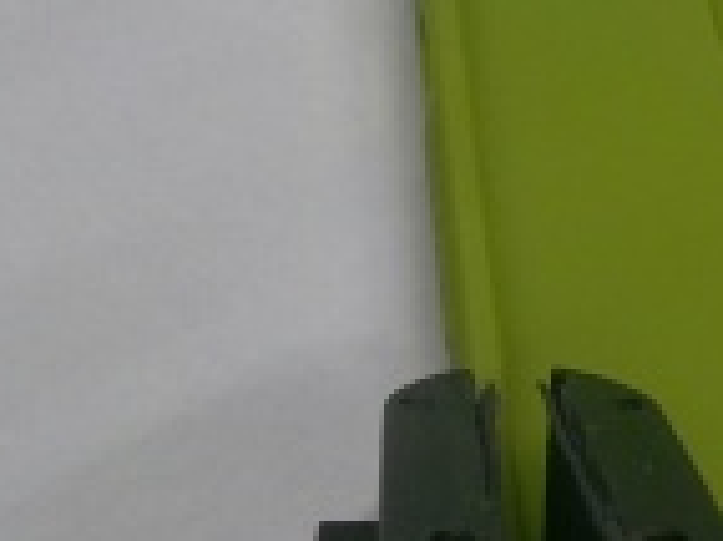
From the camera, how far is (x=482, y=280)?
0.107m

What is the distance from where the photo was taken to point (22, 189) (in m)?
0.129

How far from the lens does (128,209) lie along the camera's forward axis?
128 millimetres

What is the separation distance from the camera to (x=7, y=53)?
137 mm

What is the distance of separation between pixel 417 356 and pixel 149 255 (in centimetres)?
3.3

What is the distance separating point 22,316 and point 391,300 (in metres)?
0.041

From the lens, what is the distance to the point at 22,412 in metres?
0.118

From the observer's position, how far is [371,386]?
120 millimetres

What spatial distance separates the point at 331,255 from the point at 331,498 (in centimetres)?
2.8

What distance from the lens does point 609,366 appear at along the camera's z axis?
111 mm

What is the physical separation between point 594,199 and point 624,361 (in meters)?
0.019

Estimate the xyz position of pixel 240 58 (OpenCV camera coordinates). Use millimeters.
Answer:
(-14, -25, 137)

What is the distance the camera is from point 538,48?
0.424 ft

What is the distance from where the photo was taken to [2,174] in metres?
0.130

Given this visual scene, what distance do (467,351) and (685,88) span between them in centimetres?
4.5

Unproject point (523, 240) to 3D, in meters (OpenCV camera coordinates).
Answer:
(0.017, -0.003, 0.118)

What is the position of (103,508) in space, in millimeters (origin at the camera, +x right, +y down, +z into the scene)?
(-27, 25, 113)
